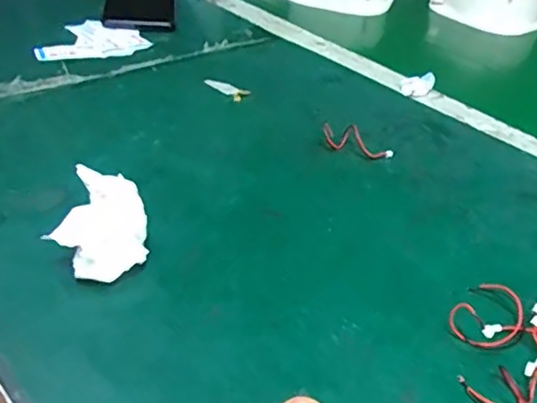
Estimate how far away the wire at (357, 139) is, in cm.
43.7
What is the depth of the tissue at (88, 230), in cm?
31.7
